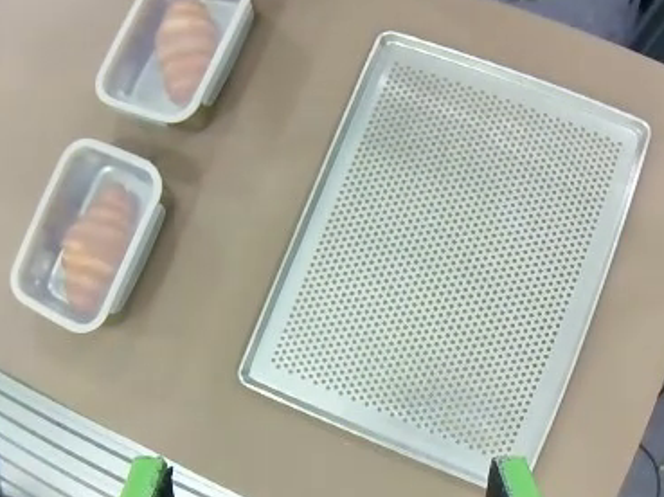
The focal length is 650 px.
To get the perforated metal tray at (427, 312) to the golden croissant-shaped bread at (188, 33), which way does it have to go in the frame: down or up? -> up
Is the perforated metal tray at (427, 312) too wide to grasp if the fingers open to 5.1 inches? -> yes
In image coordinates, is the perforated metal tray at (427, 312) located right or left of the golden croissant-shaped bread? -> right
